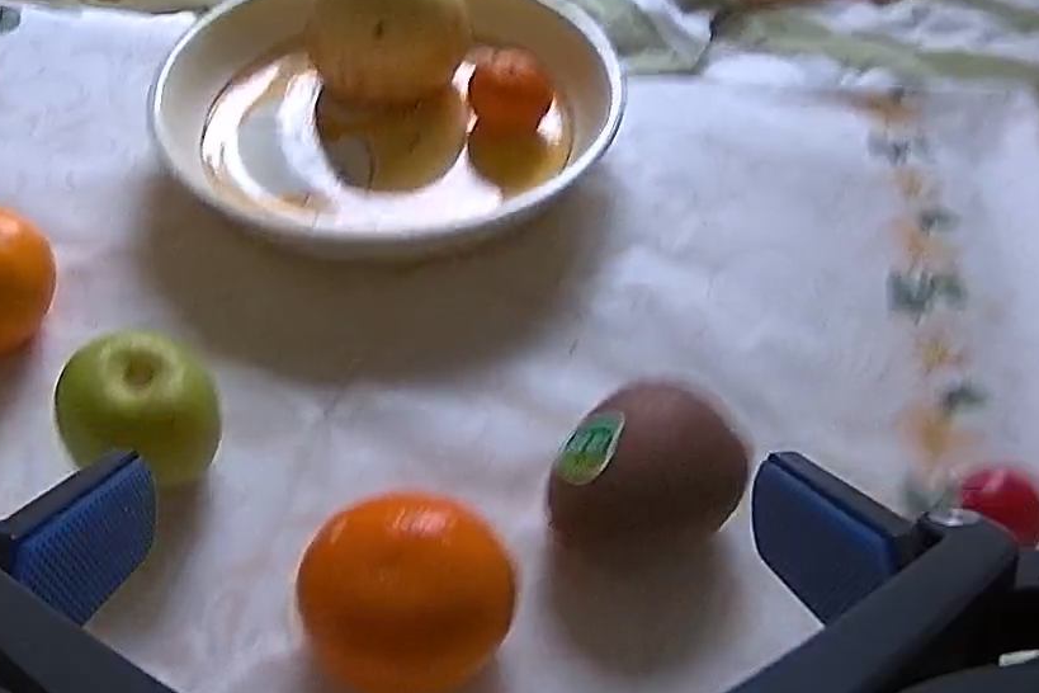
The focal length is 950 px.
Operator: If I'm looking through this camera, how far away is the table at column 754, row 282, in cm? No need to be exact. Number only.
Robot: 34
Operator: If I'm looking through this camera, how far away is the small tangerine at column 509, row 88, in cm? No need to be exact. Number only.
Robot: 37
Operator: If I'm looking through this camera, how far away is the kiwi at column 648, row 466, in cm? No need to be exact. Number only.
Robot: 24
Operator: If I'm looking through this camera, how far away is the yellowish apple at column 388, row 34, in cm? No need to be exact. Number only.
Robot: 37
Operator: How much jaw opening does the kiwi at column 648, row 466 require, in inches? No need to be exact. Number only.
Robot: 2
